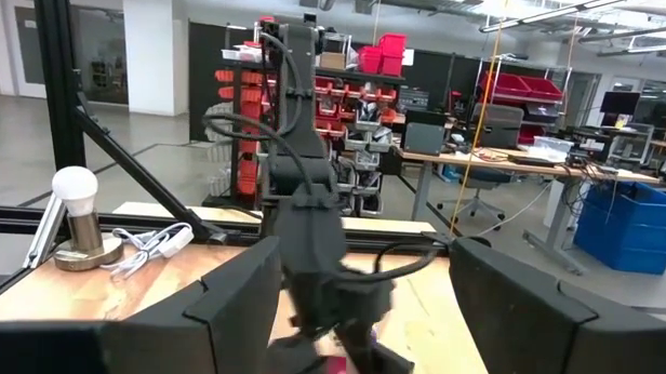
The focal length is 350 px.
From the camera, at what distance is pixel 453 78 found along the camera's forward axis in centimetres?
489.3

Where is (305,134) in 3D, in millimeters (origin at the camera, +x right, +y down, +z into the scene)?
(-31, -59, 392)

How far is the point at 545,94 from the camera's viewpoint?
186.48 inches

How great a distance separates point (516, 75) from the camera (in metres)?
5.016

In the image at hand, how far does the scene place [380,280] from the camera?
35.3cm

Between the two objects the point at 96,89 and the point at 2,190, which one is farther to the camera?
the point at 96,89

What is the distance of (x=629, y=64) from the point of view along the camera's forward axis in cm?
500.9

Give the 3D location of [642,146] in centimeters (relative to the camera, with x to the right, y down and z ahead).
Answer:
(428.3, -56.0, 481.4)

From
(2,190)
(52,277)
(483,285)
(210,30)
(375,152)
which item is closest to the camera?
(483,285)

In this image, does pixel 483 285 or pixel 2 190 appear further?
pixel 2 190

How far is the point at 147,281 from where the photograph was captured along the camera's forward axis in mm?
531

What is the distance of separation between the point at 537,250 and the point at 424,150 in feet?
4.867

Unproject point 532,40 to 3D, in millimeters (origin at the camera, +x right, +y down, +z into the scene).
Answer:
(2885, -2118, 5043)

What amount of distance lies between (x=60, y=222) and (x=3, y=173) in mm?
3252

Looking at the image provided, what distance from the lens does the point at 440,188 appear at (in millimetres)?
4046

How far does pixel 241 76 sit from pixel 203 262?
7.455 feet

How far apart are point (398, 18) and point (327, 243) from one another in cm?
534.5

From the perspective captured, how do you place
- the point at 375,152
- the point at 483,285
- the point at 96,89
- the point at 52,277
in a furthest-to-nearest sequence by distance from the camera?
1. the point at 96,89
2. the point at 375,152
3. the point at 52,277
4. the point at 483,285

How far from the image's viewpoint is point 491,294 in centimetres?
8.1

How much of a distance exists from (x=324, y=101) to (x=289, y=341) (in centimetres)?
207.5

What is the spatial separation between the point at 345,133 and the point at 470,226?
1668 mm

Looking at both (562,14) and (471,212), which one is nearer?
(471,212)

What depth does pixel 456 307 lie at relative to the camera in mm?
555
